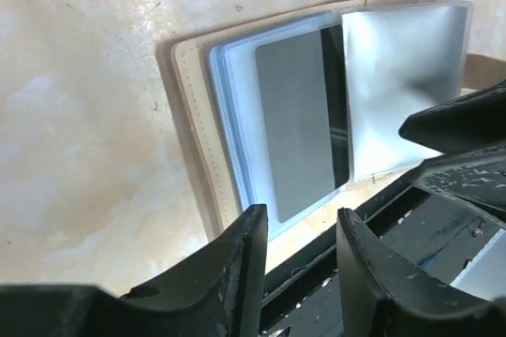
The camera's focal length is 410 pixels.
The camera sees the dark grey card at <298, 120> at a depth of 188 mm.
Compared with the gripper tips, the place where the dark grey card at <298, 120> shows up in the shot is higher.
